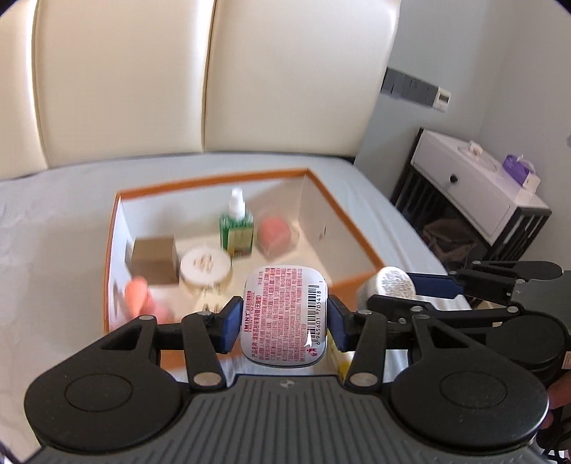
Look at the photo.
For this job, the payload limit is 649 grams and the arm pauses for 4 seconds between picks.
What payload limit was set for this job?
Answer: 649 grams
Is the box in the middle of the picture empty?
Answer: No, it holds several items.
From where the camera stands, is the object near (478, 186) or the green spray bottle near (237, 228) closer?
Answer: In the comparison between the object near (478, 186) and the green spray bottle near (237, 228), the closer to the camera is the green spray bottle.
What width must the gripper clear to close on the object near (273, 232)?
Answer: The object near (273, 232) measures 5.2 cm across.
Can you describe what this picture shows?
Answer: A black gripper with round, bumpy pads is in front of an open box of assorted small items on a pale surface, with a white piece of furniture on dark legs in the background.
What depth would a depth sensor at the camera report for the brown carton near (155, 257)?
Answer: The estimated depth of the brown carton near (155, 257) from the camera is 30.5 cm.
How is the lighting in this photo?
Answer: The scene is brightly lit, with the pale surfaces looking nearly white in places.
